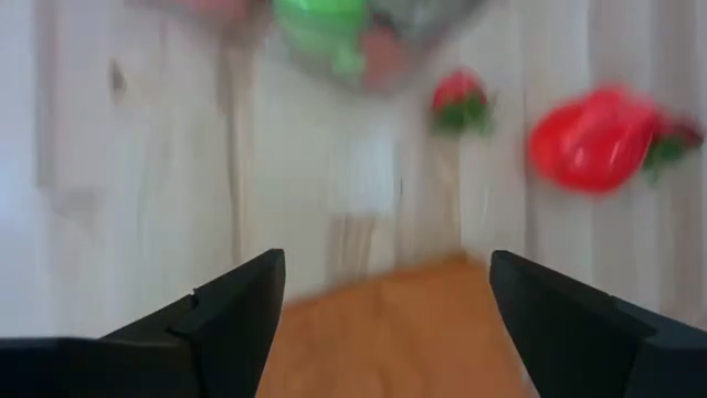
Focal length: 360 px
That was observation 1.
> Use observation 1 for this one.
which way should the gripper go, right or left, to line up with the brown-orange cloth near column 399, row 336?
right
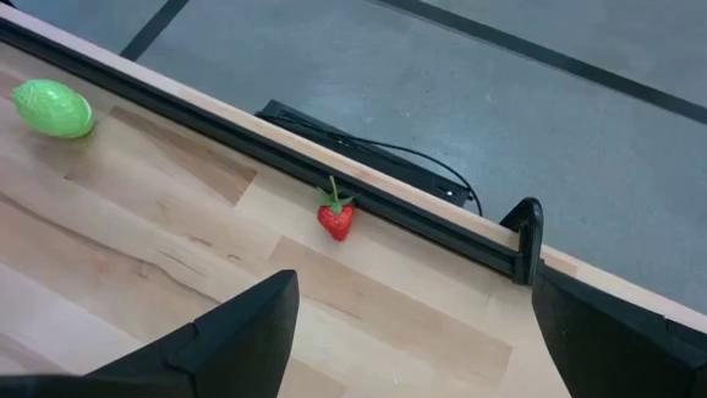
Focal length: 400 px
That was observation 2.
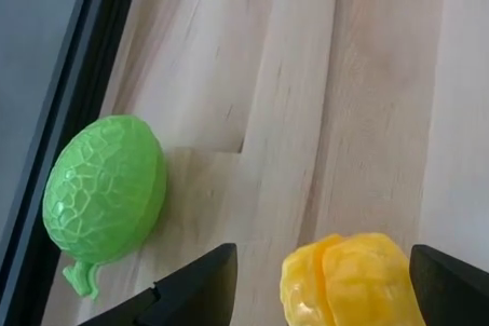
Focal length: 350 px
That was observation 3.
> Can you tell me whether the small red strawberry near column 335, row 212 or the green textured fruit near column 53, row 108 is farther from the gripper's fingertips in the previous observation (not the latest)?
the green textured fruit
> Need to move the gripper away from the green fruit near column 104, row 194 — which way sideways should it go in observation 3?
right
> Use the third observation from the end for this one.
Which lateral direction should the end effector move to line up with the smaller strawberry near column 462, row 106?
right
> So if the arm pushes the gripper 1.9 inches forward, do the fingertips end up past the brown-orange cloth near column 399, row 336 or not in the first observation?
no
